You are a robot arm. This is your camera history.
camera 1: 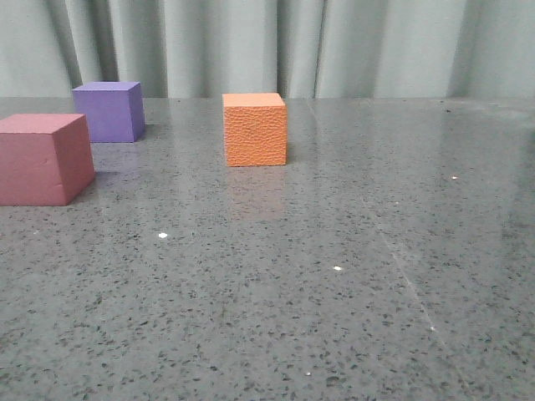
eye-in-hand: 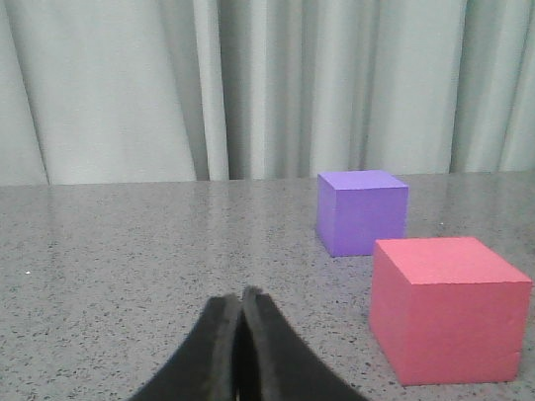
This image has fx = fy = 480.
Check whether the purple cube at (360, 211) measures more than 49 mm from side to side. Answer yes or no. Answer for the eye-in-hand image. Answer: yes
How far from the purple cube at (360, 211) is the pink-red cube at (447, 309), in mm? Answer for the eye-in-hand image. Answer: 166
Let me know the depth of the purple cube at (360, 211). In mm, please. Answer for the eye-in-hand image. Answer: 399
